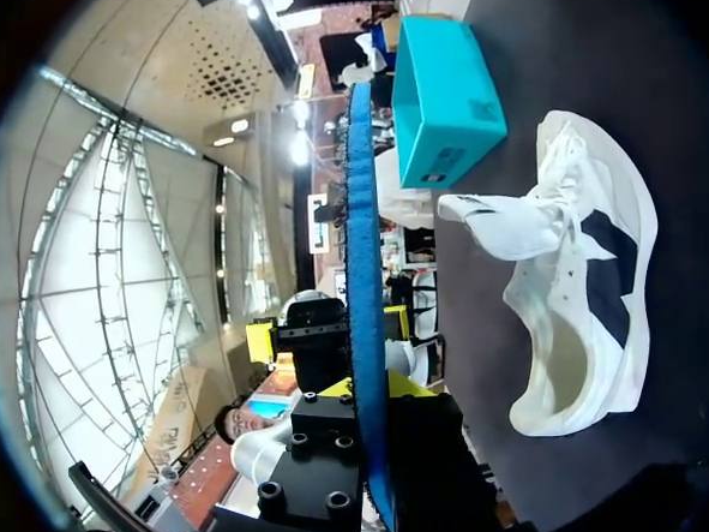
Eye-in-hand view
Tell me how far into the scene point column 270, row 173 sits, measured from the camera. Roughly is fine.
5.91 meters
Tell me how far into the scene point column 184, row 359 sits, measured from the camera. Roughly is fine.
4.06 meters
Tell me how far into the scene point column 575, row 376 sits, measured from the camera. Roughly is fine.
0.12 meters
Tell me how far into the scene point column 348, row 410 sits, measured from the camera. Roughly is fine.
0.07 meters
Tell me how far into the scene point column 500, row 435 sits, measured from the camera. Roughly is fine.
0.34 meters
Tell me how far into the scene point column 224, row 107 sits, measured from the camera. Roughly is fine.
4.91 meters
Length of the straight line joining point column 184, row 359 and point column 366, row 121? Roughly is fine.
5.66 meters
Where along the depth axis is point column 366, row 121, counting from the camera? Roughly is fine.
0.09 meters
